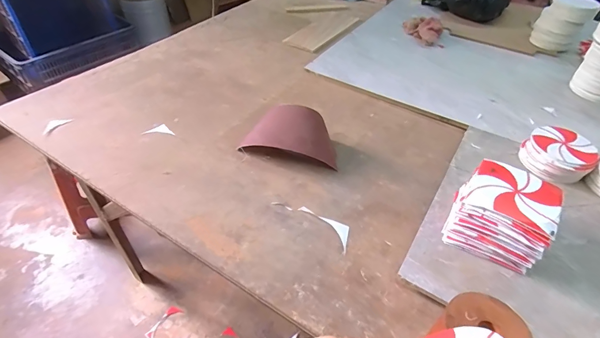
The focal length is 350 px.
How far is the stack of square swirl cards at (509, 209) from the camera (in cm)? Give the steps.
Endpoints: (455, 193), (555, 234)
Real span ≈ 14.9 cm
Apparent span = sqrt((555 - 455)^2 + (234 - 193)^2) = 108 px
Distance = focal length * real span / apparent span = 350 * 14.9 / 108 = 48.3 cm
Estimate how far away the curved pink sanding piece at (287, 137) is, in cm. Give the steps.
Endpoints: (237, 147), (337, 168)
Real span ≈ 18.3 cm
Apparent span = sqrt((337 - 237)^2 + (168 - 147)^2) = 102 px
Distance = focal length * real span / apparent span = 350 * 18.3 / 102 = 62.8 cm
